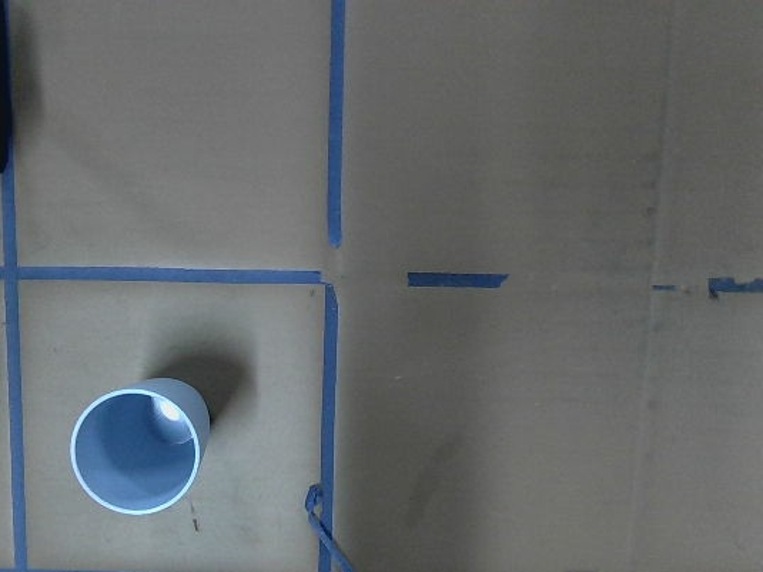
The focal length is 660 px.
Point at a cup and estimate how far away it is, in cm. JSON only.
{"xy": [140, 438], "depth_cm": 49.8}
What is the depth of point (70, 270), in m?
0.494
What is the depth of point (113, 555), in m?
0.523
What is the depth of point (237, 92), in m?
0.476
